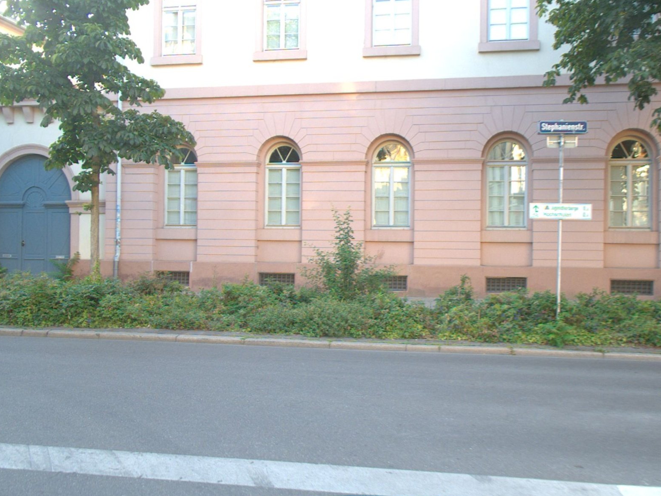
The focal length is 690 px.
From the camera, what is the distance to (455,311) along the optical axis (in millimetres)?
11797

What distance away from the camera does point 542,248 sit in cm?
1731

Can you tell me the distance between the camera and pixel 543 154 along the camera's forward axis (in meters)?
17.3

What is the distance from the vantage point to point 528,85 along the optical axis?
17.4 m

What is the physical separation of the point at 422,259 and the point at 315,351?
27.1 ft

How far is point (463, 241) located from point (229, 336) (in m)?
8.02

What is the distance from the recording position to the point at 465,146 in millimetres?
17771

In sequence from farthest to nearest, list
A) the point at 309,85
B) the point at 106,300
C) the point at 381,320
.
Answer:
the point at 309,85
the point at 106,300
the point at 381,320

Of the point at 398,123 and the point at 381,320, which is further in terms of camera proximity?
the point at 398,123

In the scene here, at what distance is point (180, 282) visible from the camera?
1591cm

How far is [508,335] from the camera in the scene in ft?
37.4

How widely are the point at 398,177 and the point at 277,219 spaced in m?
3.62

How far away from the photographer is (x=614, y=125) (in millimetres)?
16949

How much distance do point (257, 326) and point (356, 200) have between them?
686 cm

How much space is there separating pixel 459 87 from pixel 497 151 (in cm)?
505

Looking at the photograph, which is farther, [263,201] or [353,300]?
[263,201]

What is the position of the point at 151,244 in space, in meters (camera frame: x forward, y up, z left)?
(19.83, 0.09, 5.12)

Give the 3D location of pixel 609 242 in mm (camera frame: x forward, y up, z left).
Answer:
(17170, 142, -7102)

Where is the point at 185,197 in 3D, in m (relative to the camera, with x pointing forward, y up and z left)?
(20.11, 1.39, 4.22)

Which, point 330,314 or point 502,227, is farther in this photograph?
point 502,227

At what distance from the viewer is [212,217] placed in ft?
63.5

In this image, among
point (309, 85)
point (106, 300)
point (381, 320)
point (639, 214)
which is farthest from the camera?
point (309, 85)

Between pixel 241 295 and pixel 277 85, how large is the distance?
7.20 metres
